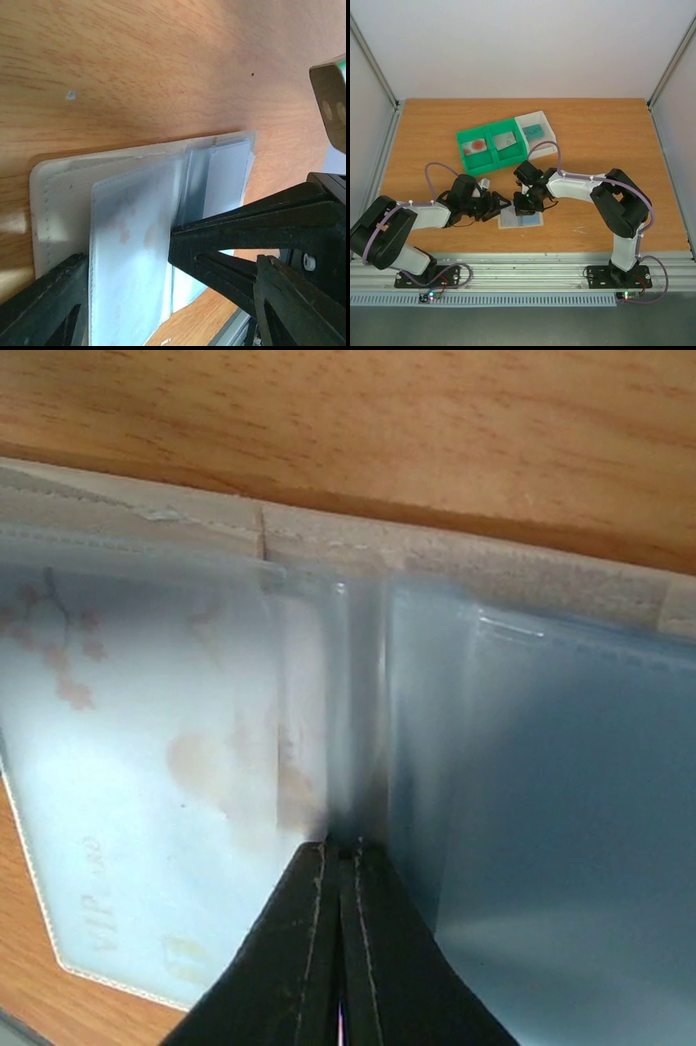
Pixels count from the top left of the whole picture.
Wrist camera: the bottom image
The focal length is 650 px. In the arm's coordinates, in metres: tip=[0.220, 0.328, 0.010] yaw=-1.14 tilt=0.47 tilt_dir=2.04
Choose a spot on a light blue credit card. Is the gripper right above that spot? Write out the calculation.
Light blue credit card: pixel (119, 734)
Going straight down, the gripper lands at: (349, 862)
Error right in the image ≈ -0.034 m
Error up in the image ≈ 0.018 m
Image right, in the arm's axes = (cos(yaw), sin(yaw)) = (cos(-1.14), sin(-1.14)) = (0.418, -0.909)
Image up, in the arm's axes = (-sin(yaw), cos(yaw)) = (0.909, 0.418)
Move = error right × image right + error up × image up = -0.034 × (0.418, -0.909) + 0.018 × (0.909, 0.418) = (0.002, 0.038) m
New position = tip + move = (0.220, 0.328) + (0.002, 0.038) = (0.222, 0.366) m
Length of the move = √(0.002² + 0.038²) = 0.038 m
Lined up (within 0.02 m)? 0.038 ≥ 0.02, so no
